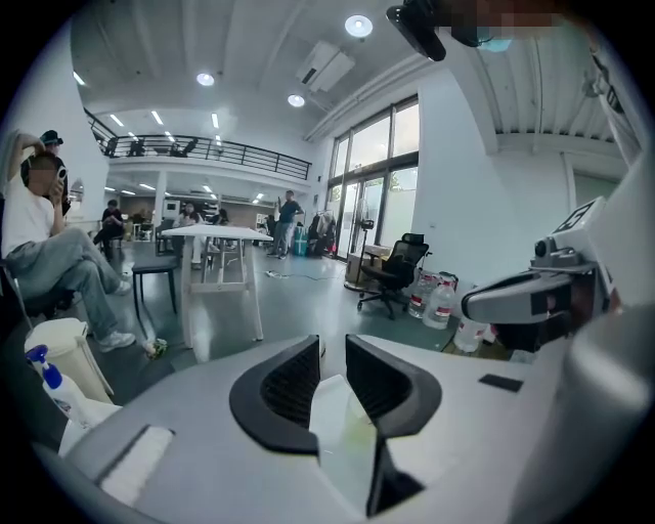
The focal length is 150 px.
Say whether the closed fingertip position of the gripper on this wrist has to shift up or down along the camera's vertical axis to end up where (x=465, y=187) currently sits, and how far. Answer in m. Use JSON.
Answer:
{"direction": "up", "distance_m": 1.098}

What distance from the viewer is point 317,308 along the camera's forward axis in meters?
1.639

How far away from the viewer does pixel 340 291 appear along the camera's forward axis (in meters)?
2.242

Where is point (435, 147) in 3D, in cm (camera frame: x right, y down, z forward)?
(177.3, -188.4, 194.4)

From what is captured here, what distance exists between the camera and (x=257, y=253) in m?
4.176

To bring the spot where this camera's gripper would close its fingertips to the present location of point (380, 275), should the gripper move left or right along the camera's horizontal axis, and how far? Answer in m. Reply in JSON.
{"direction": "right", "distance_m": 0.572}

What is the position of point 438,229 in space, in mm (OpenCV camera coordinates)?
(1676, -470, 2070)

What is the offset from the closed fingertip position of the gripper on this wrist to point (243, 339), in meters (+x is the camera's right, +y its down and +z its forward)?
(-0.632, 0.520, 0.854)

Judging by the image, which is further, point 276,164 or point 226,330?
point 276,164

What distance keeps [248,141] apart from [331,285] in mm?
5571

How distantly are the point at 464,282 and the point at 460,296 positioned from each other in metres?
0.199

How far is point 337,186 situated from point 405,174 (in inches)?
91.09

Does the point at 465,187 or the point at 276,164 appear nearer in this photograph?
the point at 465,187

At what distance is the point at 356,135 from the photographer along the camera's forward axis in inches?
154.70

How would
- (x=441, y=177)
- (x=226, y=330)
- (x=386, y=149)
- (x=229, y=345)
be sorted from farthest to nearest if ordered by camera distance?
1. (x=386, y=149)
2. (x=441, y=177)
3. (x=226, y=330)
4. (x=229, y=345)

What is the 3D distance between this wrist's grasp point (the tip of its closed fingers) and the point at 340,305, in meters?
1.748

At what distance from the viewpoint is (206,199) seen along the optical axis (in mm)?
4939

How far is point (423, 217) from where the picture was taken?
2270 mm

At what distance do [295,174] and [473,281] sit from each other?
234.77 inches

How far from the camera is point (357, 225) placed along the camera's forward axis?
12.746ft

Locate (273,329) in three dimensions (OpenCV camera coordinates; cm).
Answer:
(-45.6, 56.5, 116.6)

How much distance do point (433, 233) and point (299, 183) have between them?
475.7 cm

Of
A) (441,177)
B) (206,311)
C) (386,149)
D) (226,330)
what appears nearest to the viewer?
(226,330)

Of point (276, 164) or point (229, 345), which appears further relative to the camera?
point (276, 164)

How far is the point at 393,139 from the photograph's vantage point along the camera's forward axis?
289.9cm

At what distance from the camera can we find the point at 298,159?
5125 millimetres

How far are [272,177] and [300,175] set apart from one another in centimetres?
109.5
